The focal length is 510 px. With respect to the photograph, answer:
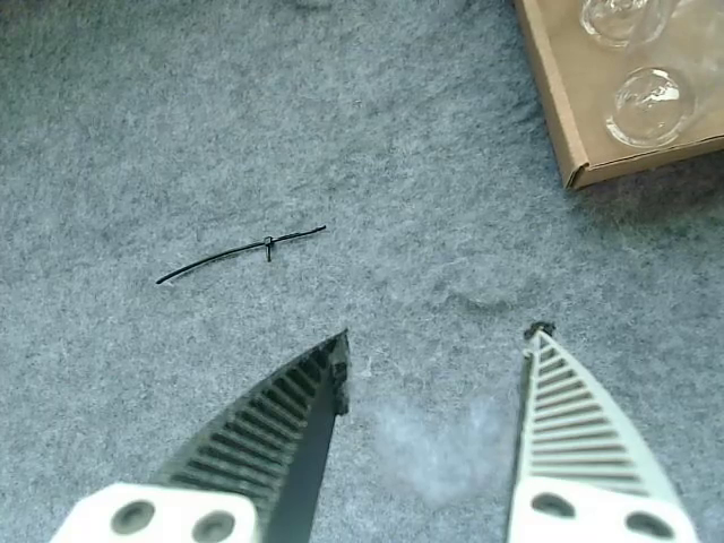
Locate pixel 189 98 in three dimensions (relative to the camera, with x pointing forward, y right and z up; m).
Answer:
(0.305, -0.103, 0.103)

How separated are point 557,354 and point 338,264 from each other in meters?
0.171

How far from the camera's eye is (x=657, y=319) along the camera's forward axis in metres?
0.230

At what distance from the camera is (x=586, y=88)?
241mm

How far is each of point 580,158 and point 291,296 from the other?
0.522ft

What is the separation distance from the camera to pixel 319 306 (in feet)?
0.906

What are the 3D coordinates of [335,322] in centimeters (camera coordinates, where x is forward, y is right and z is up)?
(27.3, -1.4, -2.8)

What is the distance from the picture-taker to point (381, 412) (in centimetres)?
26.4

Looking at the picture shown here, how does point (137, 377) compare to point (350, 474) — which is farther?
point (137, 377)

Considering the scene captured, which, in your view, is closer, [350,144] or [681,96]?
[681,96]

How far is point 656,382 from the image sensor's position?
229 millimetres

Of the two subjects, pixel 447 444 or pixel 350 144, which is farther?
pixel 350 144

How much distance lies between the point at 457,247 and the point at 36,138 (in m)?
0.285

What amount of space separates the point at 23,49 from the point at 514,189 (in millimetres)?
337

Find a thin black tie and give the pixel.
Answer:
[242, 249]

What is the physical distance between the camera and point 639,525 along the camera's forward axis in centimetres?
7.2

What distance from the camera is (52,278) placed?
33.0 cm

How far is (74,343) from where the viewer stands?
12.72 inches
